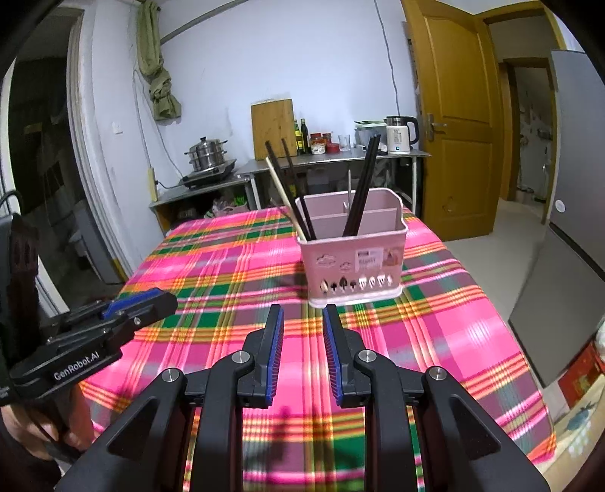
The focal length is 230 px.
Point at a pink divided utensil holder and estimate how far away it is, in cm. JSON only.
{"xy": [358, 268], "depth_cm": 30.9}
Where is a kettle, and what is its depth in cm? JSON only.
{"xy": [397, 130], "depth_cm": 113.3}
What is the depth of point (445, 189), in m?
1.391
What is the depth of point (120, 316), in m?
0.115
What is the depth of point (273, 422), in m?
0.200
